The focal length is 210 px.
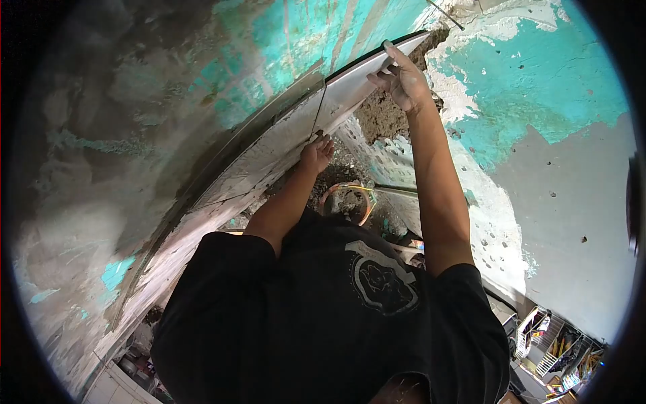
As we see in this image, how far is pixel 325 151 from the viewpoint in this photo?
1.987 feet

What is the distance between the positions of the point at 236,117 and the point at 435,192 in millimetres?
280

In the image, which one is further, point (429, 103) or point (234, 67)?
point (429, 103)

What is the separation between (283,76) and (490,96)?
1.154 ft

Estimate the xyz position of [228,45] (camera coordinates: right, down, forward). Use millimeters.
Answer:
(-51, -85, 78)

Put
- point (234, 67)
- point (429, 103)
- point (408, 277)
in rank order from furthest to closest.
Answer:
point (408, 277) → point (429, 103) → point (234, 67)

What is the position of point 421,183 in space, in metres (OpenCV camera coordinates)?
(0.154, -0.034, 0.306)

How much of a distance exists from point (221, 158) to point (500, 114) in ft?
1.51

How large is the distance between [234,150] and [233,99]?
0.11m

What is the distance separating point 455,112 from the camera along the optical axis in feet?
1.18

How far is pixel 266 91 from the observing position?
0.17 metres

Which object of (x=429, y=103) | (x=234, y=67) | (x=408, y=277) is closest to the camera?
(x=234, y=67)

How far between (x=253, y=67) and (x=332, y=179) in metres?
1.21

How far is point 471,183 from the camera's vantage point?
0.48 meters

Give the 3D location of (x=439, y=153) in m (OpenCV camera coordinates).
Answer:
(0.172, -0.075, 0.269)

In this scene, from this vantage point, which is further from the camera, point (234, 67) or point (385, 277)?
point (385, 277)

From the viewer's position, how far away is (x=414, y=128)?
0.29m

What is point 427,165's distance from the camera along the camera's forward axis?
286 millimetres

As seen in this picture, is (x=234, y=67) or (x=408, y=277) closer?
(x=234, y=67)

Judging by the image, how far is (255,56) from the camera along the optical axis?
10.4cm

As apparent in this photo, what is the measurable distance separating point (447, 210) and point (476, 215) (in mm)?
421

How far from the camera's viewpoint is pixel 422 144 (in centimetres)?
28.2

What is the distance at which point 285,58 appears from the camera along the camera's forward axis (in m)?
0.13
